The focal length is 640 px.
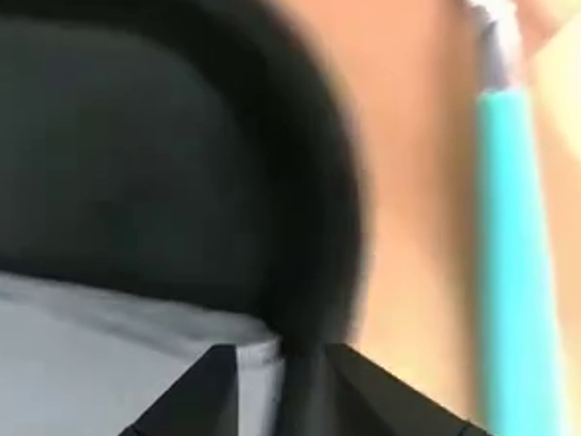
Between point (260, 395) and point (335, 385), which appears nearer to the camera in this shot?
point (335, 385)

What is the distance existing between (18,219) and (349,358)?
106 mm

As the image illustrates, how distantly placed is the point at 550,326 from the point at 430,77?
0.237 feet

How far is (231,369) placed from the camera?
0.093 meters

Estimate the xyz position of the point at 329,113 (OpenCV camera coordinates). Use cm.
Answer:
(0.9, -2.4, 15.0)

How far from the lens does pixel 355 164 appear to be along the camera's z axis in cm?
15.5

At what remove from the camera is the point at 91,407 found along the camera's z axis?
6.34 inches

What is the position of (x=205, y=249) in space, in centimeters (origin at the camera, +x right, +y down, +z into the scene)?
(-2.2, 0.8, 16.7)

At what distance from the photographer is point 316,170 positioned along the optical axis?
0.158 m

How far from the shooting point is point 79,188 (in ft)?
0.535

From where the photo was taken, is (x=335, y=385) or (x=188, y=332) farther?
(x=188, y=332)

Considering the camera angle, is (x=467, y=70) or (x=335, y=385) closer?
(x=335, y=385)

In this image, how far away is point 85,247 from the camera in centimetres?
16.5

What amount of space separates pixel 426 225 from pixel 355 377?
8.7 centimetres

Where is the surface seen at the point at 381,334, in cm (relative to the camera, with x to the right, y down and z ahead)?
(2.4, 3.2, 17.4)

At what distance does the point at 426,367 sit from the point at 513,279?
0.108 feet

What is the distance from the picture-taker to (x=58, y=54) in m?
0.157

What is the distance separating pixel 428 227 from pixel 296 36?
60mm

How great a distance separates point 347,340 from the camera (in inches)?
6.32

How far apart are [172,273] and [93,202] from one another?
1.09 inches

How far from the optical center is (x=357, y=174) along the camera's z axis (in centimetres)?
15.6
